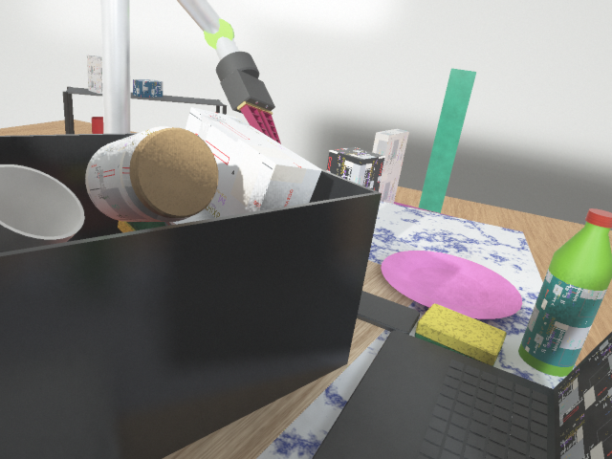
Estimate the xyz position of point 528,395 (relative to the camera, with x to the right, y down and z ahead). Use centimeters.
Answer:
(25.7, 19.2, 52.4)

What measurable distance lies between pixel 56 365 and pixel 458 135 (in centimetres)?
250.3

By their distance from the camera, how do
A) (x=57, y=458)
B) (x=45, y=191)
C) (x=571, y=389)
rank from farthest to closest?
(x=571, y=389) > (x=45, y=191) > (x=57, y=458)

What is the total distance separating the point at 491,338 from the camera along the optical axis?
60.3 cm

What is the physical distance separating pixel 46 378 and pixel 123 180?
0.164 metres

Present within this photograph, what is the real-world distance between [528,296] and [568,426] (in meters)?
0.363

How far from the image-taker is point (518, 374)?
0.580 m

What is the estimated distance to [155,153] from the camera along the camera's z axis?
382 millimetres

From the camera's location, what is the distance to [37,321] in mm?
282

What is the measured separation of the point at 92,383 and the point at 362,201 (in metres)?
0.284

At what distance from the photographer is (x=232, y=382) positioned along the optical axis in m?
0.425

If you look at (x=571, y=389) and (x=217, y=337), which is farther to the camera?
(x=571, y=389)

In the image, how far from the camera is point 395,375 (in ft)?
1.732

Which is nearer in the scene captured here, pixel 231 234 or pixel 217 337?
pixel 231 234

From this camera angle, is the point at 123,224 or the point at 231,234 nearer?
the point at 231,234

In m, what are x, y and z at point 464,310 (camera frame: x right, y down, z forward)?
(0.242, 0.123, 0.692)

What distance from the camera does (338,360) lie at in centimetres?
53.7

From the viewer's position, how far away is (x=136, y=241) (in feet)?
1.004

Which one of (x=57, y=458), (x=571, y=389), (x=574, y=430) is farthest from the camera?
(x=571, y=389)

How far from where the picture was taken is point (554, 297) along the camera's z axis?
0.564 meters

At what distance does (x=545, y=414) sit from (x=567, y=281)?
0.158 meters

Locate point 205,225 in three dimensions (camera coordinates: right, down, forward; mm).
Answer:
(-75, -3, 339)

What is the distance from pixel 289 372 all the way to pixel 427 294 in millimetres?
343
